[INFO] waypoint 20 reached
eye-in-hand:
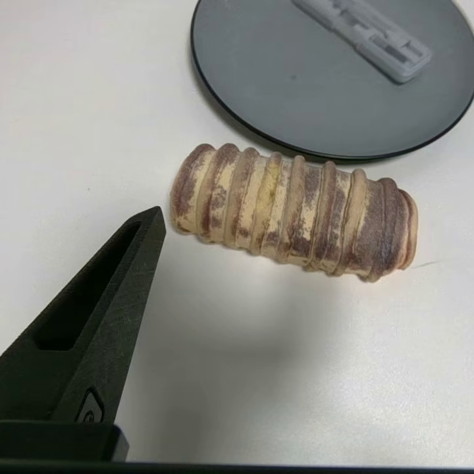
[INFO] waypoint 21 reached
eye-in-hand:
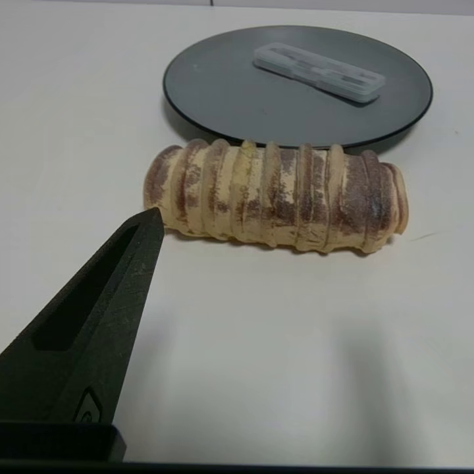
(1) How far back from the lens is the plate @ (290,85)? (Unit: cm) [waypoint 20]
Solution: 32.8 centimetres
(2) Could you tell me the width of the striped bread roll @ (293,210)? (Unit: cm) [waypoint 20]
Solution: 6.5 centimetres
